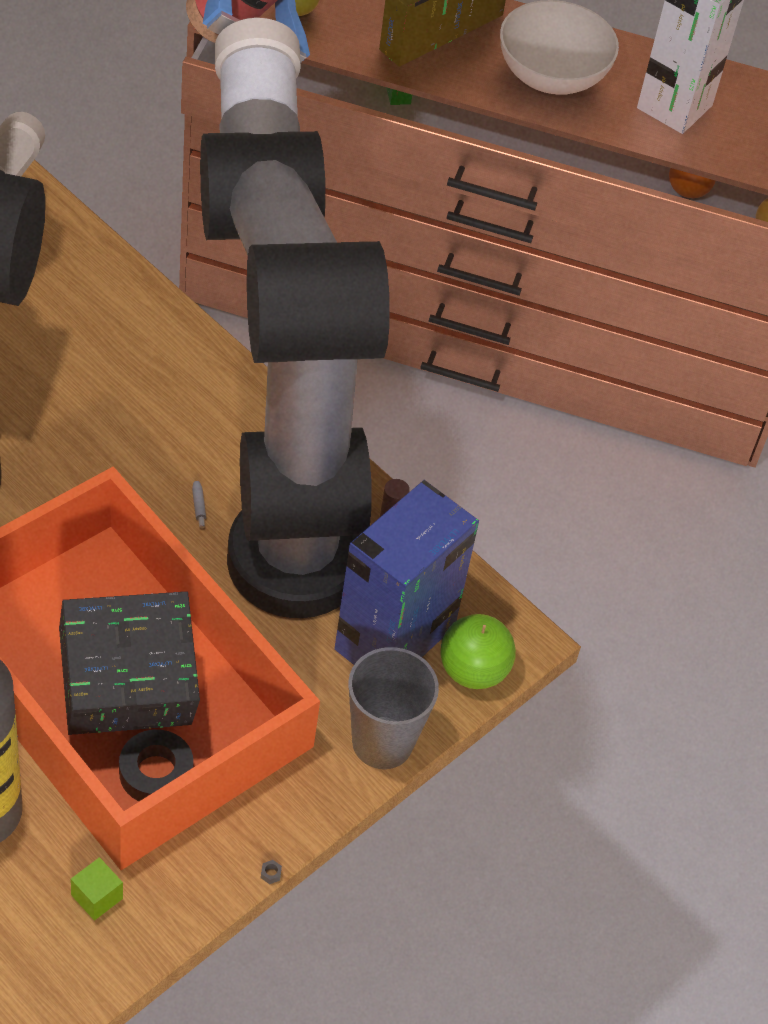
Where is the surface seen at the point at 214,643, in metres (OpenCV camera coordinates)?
(-0.149, 0.116, 1.843)

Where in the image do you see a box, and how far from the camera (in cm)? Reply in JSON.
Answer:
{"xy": [128, 662], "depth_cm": 170.8}

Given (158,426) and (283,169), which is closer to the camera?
(283,169)

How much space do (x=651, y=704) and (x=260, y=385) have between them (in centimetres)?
92.9

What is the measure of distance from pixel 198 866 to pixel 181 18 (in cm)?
207.1

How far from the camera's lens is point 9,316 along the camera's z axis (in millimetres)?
2056

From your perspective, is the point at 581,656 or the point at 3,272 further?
the point at 581,656

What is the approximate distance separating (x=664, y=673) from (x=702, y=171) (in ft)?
2.163

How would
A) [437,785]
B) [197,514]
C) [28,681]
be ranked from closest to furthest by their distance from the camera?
[28,681] < [197,514] < [437,785]

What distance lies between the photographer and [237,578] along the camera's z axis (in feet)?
6.141

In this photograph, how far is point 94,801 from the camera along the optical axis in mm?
1676

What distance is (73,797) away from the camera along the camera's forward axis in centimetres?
172.0

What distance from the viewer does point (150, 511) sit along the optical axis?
183.8cm

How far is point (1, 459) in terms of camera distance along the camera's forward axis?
195.0 cm

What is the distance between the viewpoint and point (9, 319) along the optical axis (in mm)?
2054

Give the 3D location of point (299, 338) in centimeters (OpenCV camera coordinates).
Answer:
(-6.6, -13.6, 164.4)

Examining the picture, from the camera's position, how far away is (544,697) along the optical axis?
8.968 ft

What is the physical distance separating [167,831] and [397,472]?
127.1 centimetres
